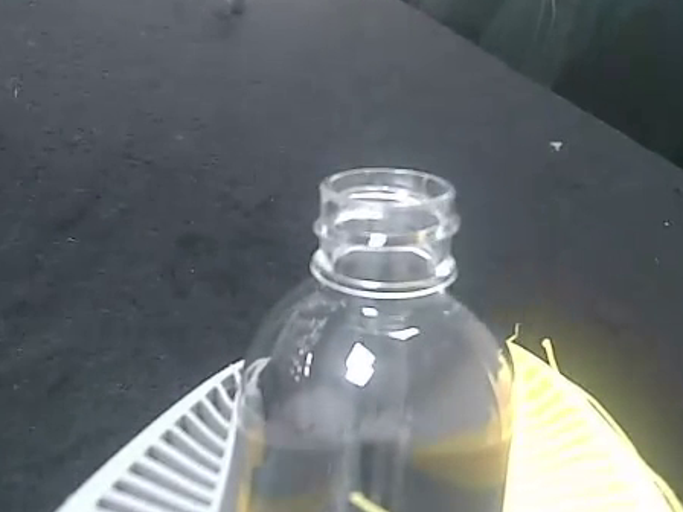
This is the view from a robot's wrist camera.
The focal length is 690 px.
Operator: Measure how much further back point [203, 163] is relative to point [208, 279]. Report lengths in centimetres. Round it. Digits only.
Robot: 4
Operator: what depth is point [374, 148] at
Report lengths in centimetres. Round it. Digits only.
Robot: 35
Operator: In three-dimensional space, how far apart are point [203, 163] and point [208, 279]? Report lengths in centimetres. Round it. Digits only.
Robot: 7
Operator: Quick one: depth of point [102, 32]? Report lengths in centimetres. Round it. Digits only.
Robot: 36
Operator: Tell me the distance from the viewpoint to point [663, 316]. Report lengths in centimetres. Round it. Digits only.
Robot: 31
